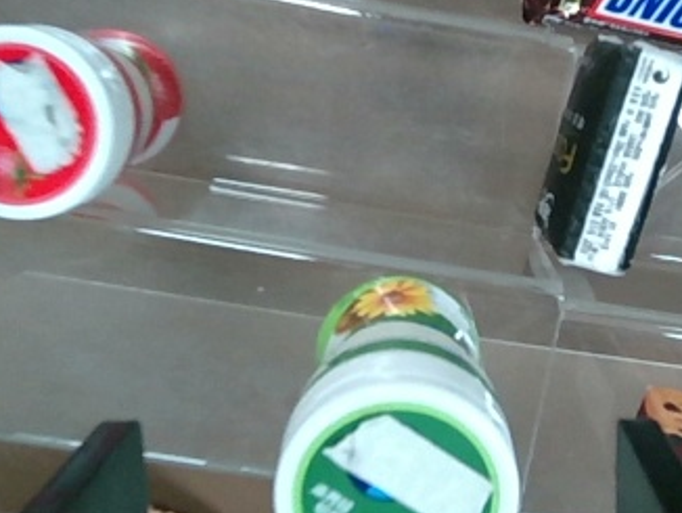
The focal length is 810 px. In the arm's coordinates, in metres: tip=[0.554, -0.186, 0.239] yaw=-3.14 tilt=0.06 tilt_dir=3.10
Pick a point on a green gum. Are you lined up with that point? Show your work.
Green gum: at (394, 470)
Where the gripper would land: (385, 374)
Error right in the picture ≈ 0.002 m
Error up in the picture ≈ -0.018 m
Picture right, in the arm's axes = (cos(yaw), sin(yaw)) = (cos(-3.14), sin(-3.14)) = (-1.000, -0.002)
Picture up, in the arm's axes = (-sin(yaw), cos(yaw)) = (0.002, -1.000)
Move = error right · picture right + error up · picture up = 0.002 · (-1.000, -0.002) + (-0.018) · (0.002, -1.000) = (-0.002, 0.018) m
Target = tip + move = (0.554, -0.186) + (-0.002, 0.018) = (0.552, -0.168) m
Length of the move = √((-0.002)² + 0.018²) = 0.018 m
Lined up (within 0.02 m)? 0.018 < 0.02, so yes
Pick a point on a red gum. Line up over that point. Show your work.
Red gum: at (38, 122)
Where the gripper would land: (385, 374)
Error right in the picture ≈ -0.095 m
Error up in the picture ≈ 0.054 m
Picture right, in the arm's axes = (cos(yaw), sin(yaw)) = (cos(-3.14), sin(-3.14)) = (-1.000, -0.002)
Picture up, in the arm's axes = (-sin(yaw), cos(yaw)) = (0.002, -1.000)
Move = error right · picture right + error up · picture up = -0.095 · (-1.000, -0.002) + 0.054 · (0.002, -1.000) = (0.095, -0.054) m
Target = tip + move = (0.554, -0.186) + (0.095, -0.054) = (0.649, -0.240) m
Length of the move = √(0.095² + (-0.054)²) = 0.109 m
Lined up before the move (within 0.02 m)? 0.109 ≥ 0.02, so no
